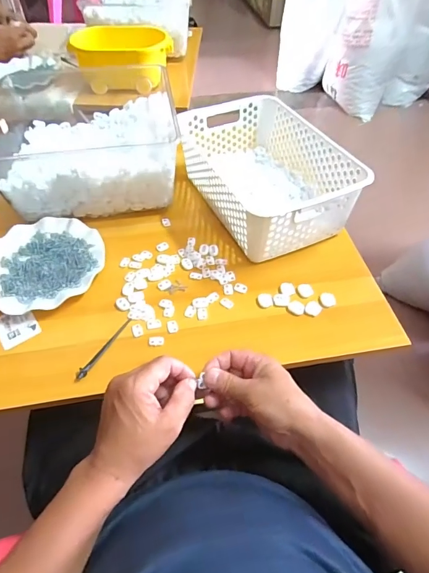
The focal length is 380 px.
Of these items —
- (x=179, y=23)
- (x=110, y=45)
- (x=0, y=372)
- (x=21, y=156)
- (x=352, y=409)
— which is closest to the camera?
(x=0, y=372)

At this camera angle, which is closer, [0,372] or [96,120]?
[0,372]

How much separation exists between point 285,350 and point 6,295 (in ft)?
1.289

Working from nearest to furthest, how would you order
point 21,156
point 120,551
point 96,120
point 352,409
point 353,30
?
point 120,551 < point 352,409 < point 21,156 < point 96,120 < point 353,30

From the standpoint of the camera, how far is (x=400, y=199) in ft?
6.368

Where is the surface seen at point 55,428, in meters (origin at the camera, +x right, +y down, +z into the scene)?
(-0.225, 0.201, 0.536)

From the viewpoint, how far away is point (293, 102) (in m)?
2.082

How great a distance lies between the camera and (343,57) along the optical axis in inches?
70.65

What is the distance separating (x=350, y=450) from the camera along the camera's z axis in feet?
1.167

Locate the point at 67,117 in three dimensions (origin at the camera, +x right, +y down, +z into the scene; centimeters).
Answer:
(-37.1, -42.3, 95.1)

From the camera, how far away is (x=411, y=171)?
1821 mm

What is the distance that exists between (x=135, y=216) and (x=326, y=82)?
5.744 feet

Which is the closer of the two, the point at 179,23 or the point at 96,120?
the point at 96,120

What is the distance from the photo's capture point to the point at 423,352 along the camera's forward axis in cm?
95.7

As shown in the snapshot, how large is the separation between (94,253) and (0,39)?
86.0 cm

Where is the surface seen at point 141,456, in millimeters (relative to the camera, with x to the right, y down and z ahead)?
(-67, 158, 350)

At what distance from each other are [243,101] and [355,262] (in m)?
0.364

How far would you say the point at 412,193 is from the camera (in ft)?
6.134

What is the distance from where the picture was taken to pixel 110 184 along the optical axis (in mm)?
598

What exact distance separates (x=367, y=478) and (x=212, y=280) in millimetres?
321

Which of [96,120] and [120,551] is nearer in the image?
[120,551]

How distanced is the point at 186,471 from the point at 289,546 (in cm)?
21.7

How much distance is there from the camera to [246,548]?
27.8 cm
